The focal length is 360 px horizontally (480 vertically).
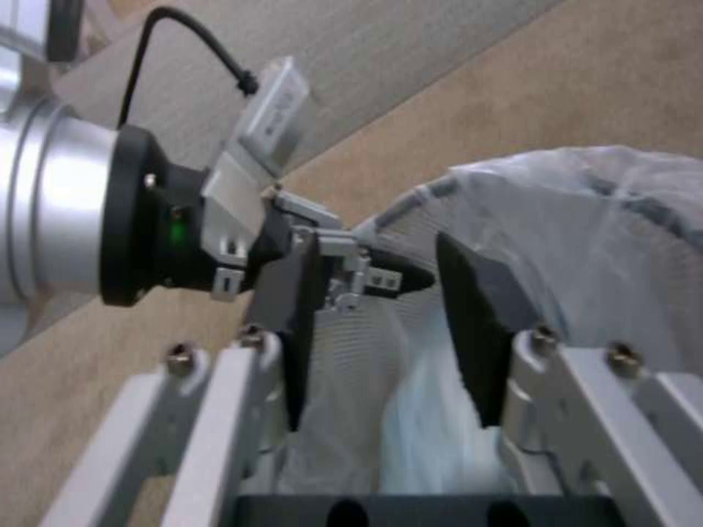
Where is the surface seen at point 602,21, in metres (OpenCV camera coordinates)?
(0.544, -0.392, 0.749)

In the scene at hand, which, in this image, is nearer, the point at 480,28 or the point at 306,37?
the point at 480,28

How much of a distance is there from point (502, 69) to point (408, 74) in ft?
0.807

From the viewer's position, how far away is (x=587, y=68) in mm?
695

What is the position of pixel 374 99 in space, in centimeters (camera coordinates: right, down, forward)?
(6.2, -32.6, 93.7)

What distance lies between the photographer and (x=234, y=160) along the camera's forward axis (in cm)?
15.9

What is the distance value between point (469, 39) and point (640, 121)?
0.464 meters

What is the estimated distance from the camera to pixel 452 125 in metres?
0.771

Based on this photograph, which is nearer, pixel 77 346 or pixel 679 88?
pixel 679 88

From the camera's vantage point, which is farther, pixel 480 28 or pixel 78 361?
pixel 480 28

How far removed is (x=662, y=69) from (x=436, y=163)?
16.12 inches

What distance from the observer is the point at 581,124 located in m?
0.632

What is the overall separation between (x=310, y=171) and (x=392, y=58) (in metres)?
0.371

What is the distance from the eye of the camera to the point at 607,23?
741 mm

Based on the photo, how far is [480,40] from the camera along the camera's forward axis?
900mm

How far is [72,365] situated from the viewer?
0.771 meters

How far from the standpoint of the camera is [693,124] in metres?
0.545
